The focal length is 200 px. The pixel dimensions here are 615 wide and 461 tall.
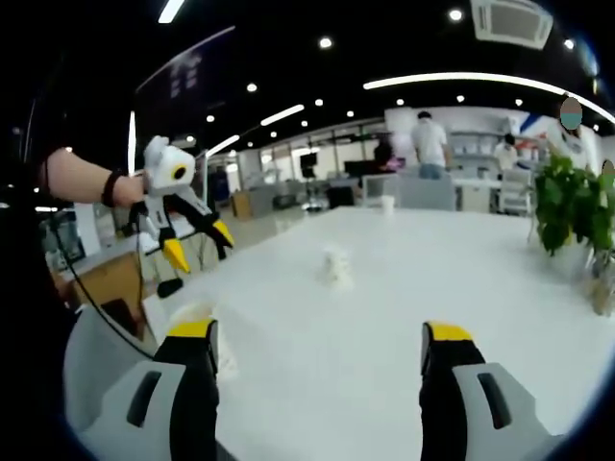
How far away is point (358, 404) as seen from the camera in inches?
6.91

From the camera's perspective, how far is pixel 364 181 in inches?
89.60

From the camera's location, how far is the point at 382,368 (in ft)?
0.733

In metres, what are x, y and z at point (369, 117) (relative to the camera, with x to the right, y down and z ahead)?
(1.378, -3.107, 4.701)

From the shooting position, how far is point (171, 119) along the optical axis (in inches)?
20.68

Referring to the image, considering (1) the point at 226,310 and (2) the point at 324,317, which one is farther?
(1) the point at 226,310

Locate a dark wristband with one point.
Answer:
(110, 188)

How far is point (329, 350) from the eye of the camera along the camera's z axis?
274 millimetres

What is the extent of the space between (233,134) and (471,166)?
5.994m

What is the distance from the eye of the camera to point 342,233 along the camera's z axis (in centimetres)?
79.8

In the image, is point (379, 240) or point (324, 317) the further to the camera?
point (379, 240)

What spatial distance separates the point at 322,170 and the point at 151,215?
5.472 m

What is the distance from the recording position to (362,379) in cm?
21.2

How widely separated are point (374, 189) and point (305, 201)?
315.3cm

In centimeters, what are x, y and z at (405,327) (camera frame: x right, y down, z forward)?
(14.5, 15.5, 28.8)

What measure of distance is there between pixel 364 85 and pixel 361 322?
12.802ft

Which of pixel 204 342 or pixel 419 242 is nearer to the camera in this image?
pixel 204 342

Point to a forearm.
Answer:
(82, 179)

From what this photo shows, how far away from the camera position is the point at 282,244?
0.773m
